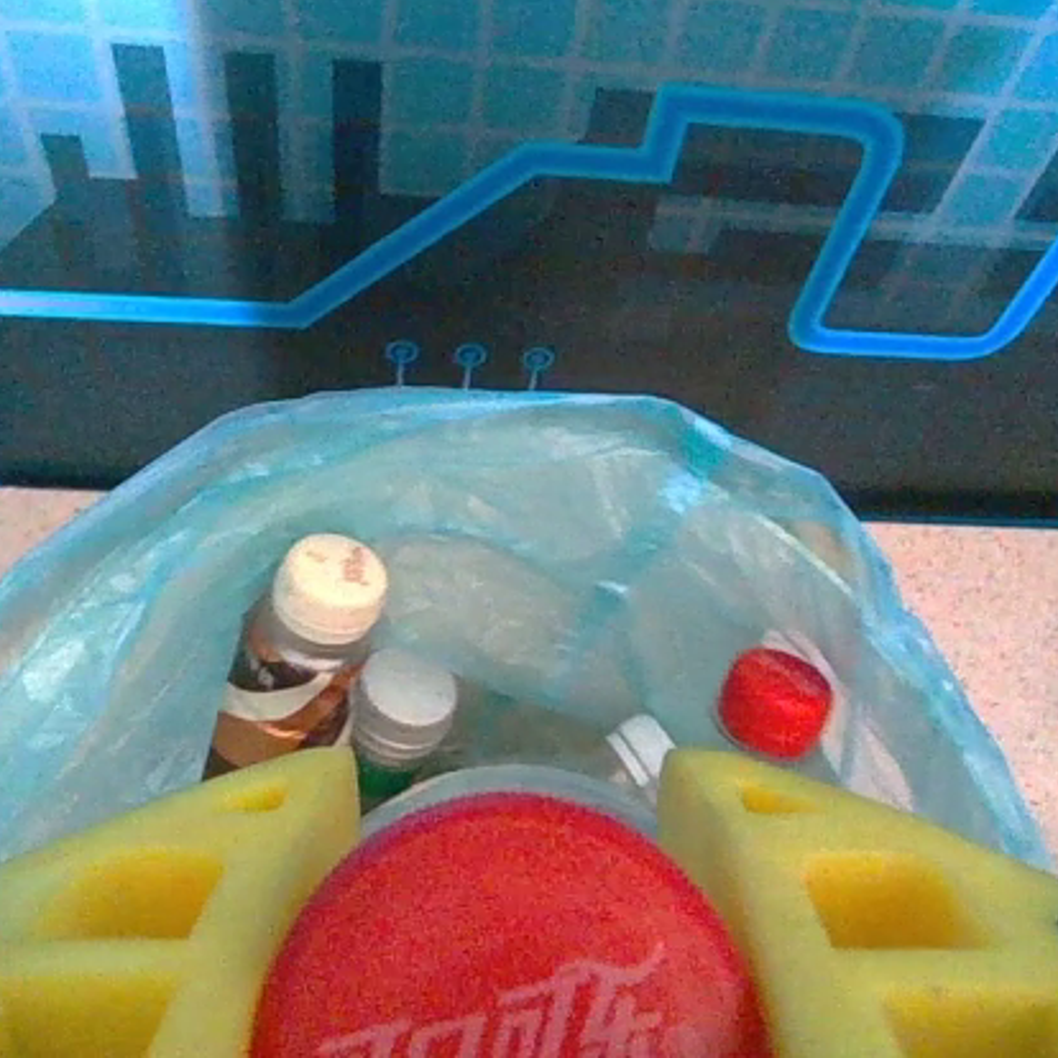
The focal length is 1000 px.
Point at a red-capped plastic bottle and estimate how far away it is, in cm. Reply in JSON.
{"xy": [494, 944], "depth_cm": 5.9}
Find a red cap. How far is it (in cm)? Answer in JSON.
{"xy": [778, 701], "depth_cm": 28.0}
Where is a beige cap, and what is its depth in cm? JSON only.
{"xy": [323, 591], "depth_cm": 28.5}
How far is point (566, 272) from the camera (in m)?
0.494
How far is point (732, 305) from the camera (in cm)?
51.6
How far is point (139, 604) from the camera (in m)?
0.251
